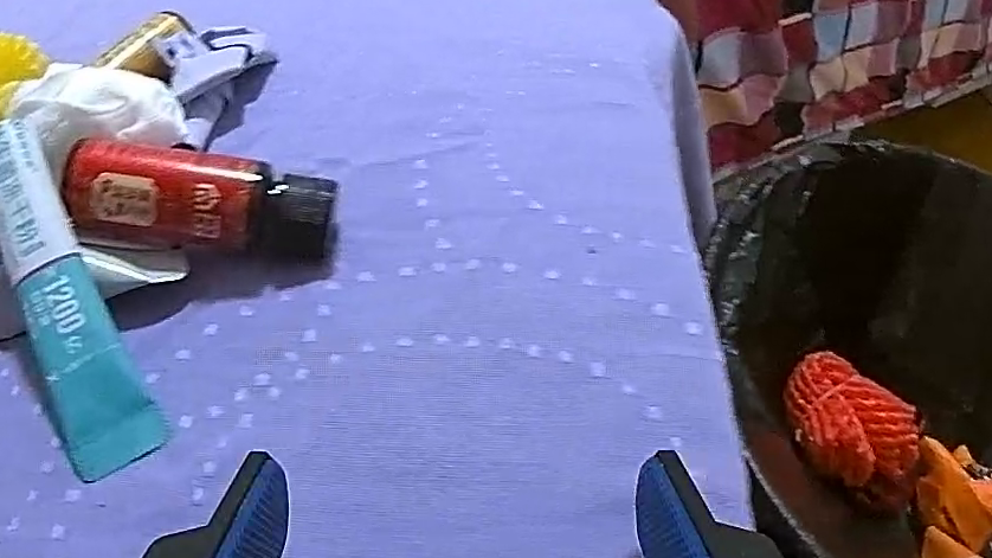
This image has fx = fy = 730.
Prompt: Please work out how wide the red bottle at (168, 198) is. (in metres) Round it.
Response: Roughly 0.02 metres.

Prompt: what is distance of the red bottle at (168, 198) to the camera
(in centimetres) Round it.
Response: Roughly 16 centimetres.

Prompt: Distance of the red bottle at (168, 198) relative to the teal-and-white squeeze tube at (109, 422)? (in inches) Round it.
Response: Roughly 2 inches.

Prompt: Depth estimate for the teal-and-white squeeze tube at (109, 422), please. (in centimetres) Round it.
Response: Roughly 14 centimetres.

